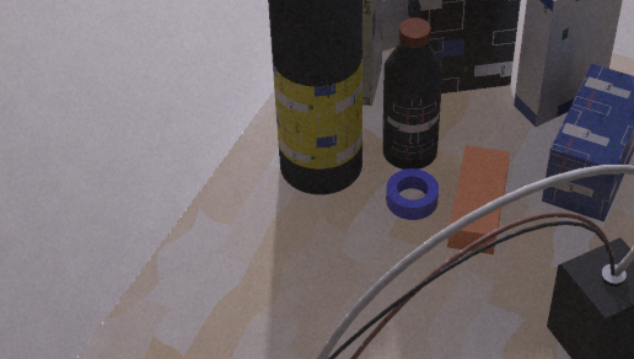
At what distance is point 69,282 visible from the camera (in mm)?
2057

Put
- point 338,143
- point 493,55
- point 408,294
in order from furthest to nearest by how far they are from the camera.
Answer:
point 493,55
point 338,143
point 408,294

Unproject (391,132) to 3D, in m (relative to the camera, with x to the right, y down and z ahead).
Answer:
(0.077, -0.049, 1.272)

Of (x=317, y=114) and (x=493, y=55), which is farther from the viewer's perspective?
(x=493, y=55)

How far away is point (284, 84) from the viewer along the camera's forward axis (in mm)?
1183

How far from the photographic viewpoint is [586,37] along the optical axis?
127.6cm

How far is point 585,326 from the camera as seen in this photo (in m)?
1.084

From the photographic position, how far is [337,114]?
47.24 inches

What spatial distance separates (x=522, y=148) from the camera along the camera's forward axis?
51.90 inches

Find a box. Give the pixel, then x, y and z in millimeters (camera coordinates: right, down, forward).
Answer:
[567, 32], at (256, -150, 1252)

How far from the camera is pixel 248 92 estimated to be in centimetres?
235.0

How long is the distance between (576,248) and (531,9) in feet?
0.813

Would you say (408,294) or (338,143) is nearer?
(408,294)

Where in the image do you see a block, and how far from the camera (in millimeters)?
(478, 191), 1239 millimeters

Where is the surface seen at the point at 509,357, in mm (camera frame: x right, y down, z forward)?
(178, 165, 1141)

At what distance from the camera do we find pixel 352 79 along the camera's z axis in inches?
46.44

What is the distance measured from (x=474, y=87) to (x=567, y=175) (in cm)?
48.5

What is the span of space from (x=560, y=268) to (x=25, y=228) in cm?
127.3

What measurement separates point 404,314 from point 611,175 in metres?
0.243
